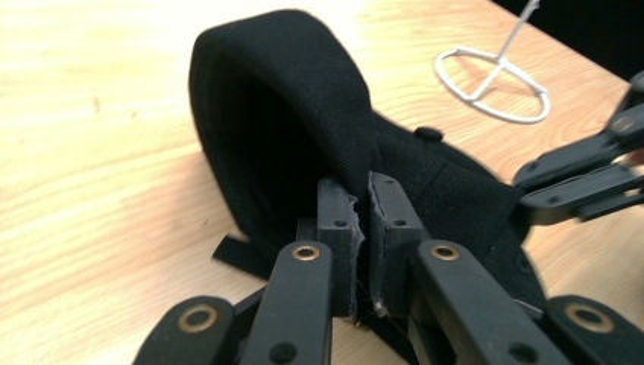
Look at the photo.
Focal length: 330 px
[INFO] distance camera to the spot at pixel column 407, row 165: 12.5 centimeters
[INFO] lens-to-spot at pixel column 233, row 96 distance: 15.7 centimeters
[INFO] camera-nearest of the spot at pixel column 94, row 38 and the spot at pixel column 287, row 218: the spot at pixel column 287, row 218
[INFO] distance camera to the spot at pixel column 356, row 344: 16.6 centimeters
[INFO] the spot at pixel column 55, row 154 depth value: 19.9 centimeters
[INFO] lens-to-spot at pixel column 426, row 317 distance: 7.2 centimeters
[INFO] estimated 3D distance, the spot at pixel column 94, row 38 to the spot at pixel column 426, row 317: 33.8 centimeters
